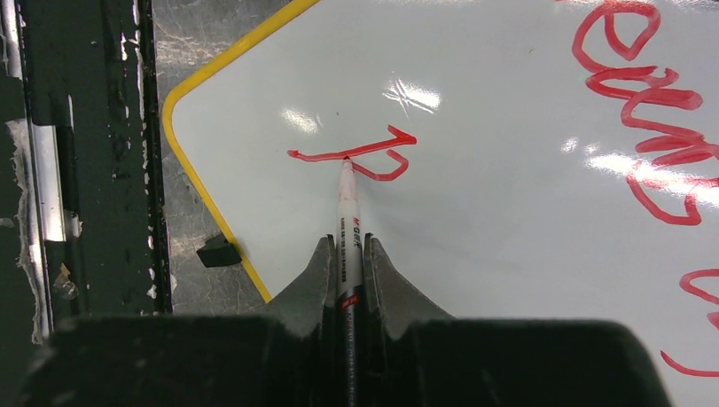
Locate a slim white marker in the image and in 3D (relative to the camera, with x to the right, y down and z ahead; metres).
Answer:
(347, 206), at (-0.005, 0.001, 0.157)

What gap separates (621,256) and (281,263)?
17.0 centimetres

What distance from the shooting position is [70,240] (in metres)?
0.233

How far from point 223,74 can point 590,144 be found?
6.55 inches

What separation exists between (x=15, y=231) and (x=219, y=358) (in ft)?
0.885

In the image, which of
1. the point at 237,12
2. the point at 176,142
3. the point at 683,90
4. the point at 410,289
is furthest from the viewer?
the point at 237,12

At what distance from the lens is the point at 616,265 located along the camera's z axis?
0.533 ft

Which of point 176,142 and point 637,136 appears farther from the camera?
point 176,142

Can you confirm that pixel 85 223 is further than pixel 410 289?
Yes

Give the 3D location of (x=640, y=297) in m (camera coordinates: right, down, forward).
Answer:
(0.121, 0.041, 0.165)

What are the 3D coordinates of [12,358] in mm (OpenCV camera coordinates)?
(-209, 94, 230)

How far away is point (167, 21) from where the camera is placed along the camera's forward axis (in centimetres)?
23.4

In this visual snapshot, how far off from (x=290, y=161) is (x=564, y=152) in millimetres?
125

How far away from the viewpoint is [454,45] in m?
0.149

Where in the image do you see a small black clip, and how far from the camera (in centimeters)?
[220,252], 23.0 centimeters

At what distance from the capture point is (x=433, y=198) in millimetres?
178

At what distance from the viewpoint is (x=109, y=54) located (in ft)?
0.744

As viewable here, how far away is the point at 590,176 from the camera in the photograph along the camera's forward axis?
5.98 inches

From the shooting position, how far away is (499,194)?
16.7 centimetres
